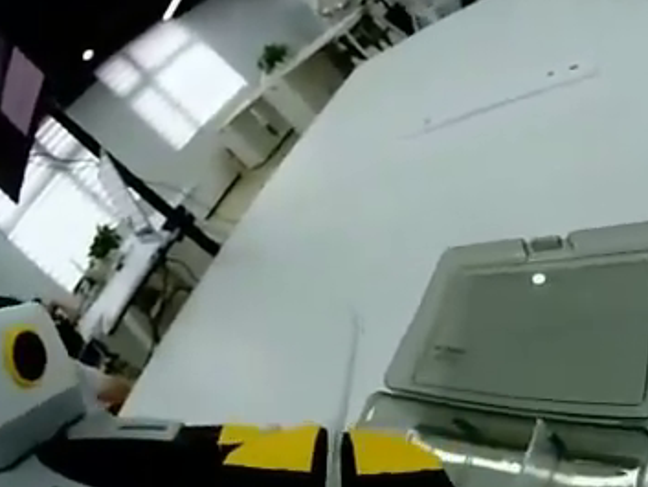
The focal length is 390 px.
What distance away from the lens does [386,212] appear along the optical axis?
44.1 cm

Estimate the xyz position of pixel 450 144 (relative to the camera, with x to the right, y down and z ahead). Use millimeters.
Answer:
(152, -120, 440)

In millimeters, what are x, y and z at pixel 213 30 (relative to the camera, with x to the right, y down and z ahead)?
(-1591, -3063, 4825)

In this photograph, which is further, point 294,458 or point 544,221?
point 544,221

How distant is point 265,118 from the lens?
4.70 metres

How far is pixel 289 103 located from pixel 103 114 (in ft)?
8.07

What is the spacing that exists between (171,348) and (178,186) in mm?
4291

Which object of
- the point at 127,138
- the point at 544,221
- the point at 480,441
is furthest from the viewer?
the point at 127,138

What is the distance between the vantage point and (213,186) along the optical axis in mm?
4796

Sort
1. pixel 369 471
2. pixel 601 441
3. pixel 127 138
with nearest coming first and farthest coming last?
1. pixel 369 471
2. pixel 601 441
3. pixel 127 138

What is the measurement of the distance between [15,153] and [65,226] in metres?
3.82

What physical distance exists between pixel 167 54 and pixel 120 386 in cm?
485.8

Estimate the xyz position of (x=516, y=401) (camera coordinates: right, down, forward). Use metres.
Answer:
(0.093, 0.076, 0.161)

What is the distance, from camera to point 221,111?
4.87 m

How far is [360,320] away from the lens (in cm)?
34.7

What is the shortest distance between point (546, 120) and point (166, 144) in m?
4.86

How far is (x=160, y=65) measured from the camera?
4.49m

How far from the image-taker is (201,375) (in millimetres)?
498

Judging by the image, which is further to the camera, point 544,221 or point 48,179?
point 48,179

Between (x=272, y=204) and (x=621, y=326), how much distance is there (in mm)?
687

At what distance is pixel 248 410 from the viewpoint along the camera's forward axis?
370 millimetres

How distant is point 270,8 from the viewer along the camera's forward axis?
5235 mm

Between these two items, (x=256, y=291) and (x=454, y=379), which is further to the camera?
(x=256, y=291)
